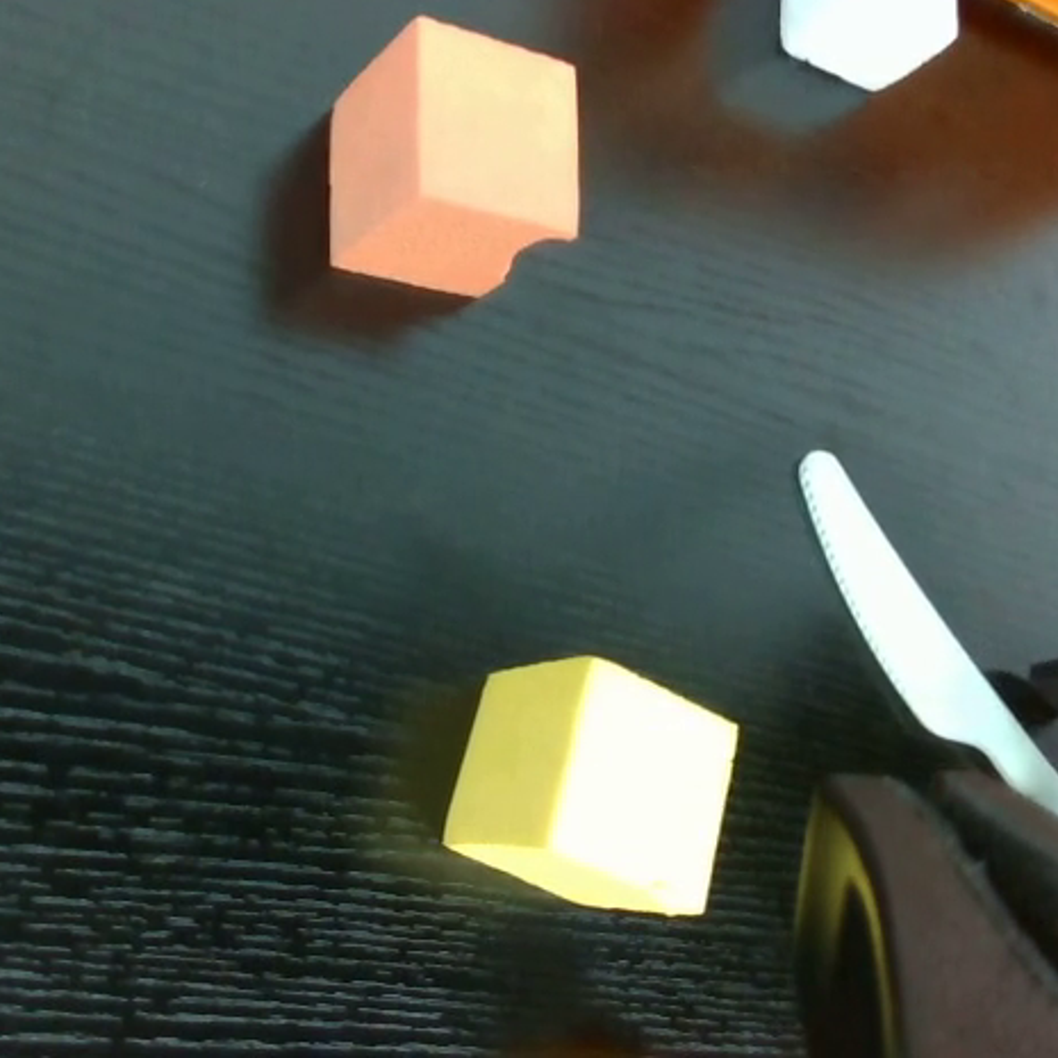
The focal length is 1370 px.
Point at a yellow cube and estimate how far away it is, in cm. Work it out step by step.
Location: (594, 772)
Opposite edges: (470, 746), (721, 820)
Size in the image = sqrt((721 - 470)**2 + (820 - 746)**2) = 262 px
True size ~ 5.0 cm
Distance = focal length * true size / size in the image = 1370 * 5.0 / 262 = 26.1 cm
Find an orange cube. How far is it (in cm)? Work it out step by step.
Location: (451, 137)
Opposite edges: (455, 28), (455, 292)
Size in the image = 292 - 28 = 264 px
True size ~ 5.4 cm
Distance = focal length * true size / size in the image = 1370 * 5.4 / 264 = 28.0 cm
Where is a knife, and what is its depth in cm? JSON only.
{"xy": [931, 672], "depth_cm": 34.4}
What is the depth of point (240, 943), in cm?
10.3
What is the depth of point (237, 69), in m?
0.284
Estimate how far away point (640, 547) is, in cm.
30.9
